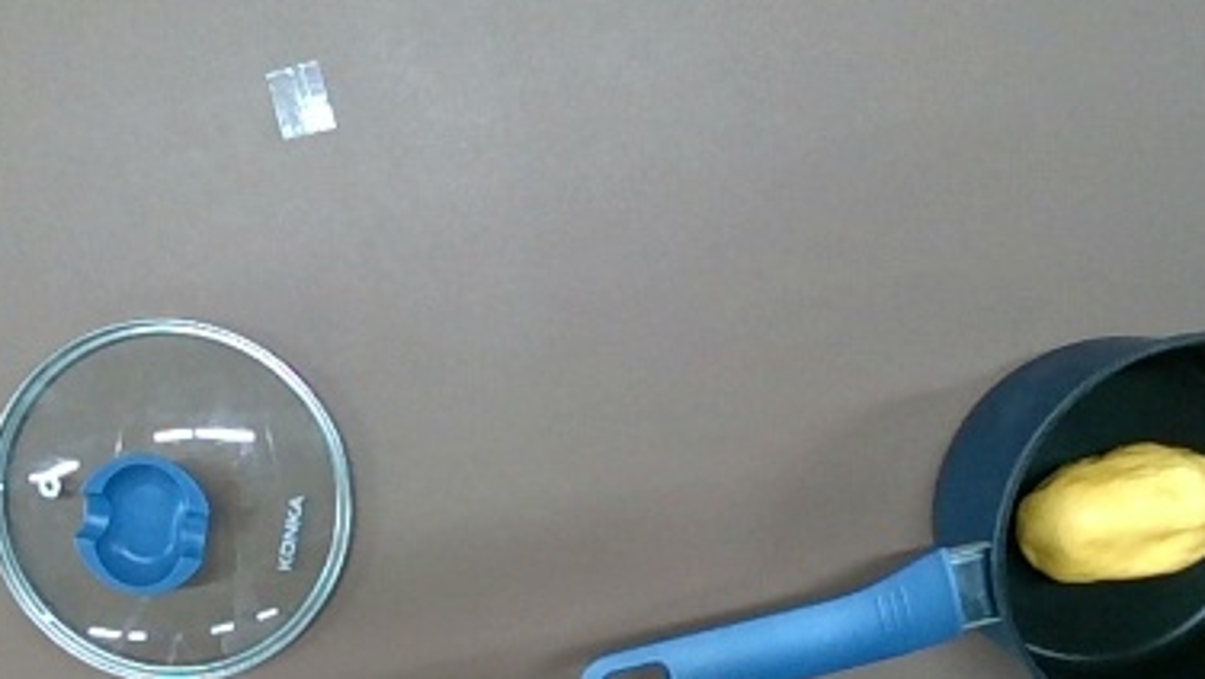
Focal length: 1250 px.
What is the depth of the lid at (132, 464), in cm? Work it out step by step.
Actual span ≈ 17.1 cm
Endpoints: (38, 371), (299, 631)
Span in the image = √((299 - 38)² + (631 - 371)²) = 368 px
Depth = focal length × actual span / span in the image = 1250 × 17.1 / 368 = 58.1 cm
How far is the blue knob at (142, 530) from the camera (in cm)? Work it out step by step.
Actual span ≈ 5.8 cm
Endpoints: (131, 590), (156, 458)
Span in the image = √((156 - 131)² + (590 - 458)²) = 134 px
Depth = focal length × actual span / span in the image = 1250 × 5.8 / 134 = 54.1 cm
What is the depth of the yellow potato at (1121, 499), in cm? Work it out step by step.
Actual span ≈ 5.7 cm
Endpoints: (1118, 451), (1128, 579)
Span in the image = √((1128 - 1118)² + (579 - 451)²) = 128 px
Depth = focal length × actual span / span in the image = 1250 × 5.7 / 128 = 55.7 cm
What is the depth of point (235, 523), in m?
0.58
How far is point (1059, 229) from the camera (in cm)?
55.8
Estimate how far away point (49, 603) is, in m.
0.59
